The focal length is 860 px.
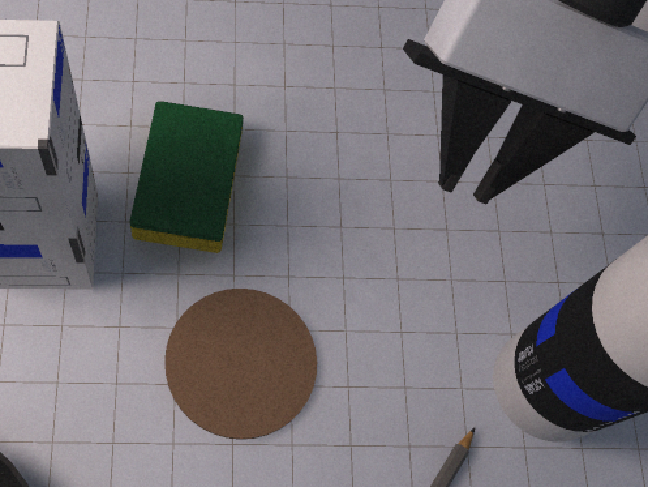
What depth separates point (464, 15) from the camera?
408 millimetres

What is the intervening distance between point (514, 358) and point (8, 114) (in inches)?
13.28

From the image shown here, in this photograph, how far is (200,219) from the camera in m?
0.564

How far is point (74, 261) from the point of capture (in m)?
0.515

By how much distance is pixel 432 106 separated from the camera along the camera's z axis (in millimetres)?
656

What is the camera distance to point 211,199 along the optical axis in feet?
1.873

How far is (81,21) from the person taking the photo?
640 millimetres

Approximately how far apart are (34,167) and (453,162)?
0.214m

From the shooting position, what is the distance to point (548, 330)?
0.501 meters

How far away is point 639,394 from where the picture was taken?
0.449m

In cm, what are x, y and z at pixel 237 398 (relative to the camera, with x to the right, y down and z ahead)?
(-5.5, 10.0, 54.9)

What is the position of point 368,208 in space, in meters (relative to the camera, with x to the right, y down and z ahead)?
(0.031, -0.025, 0.617)
